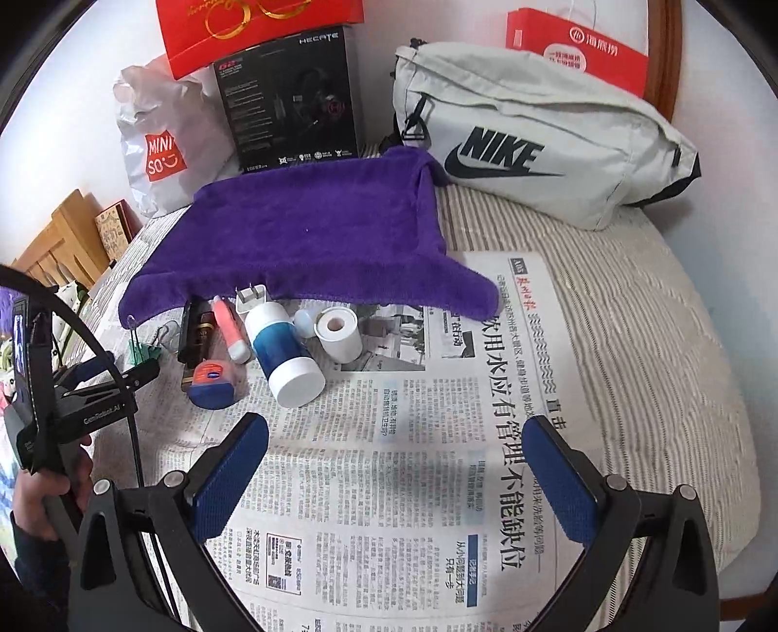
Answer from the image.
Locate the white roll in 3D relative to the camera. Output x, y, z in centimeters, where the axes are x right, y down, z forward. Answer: -3.7, 0.2, 19.4
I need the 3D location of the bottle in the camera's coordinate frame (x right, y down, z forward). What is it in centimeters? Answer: -7.1, 1.3, 18.3
